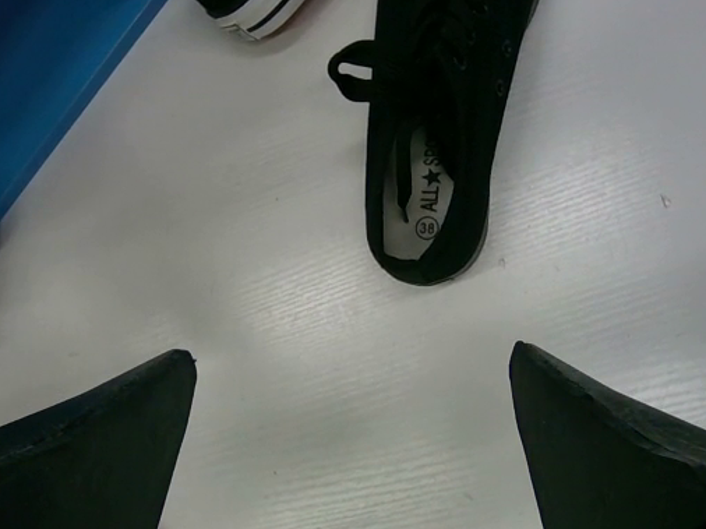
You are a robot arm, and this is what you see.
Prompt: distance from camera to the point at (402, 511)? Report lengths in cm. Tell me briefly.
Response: Somewhere near 31.9 cm.

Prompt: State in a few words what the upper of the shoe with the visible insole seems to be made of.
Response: Black canvas-like fabric

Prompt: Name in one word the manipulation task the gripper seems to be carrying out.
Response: Grasping

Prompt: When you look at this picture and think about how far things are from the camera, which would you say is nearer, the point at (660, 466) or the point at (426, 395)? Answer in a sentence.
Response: It's the point at (660, 466).

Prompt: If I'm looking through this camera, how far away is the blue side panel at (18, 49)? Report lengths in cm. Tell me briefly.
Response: About 38.9 cm from the camera.

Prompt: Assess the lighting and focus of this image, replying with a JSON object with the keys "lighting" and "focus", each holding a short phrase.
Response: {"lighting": "dim and uneven, with soft glare on the pale surface", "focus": "slightly soft but readable"}

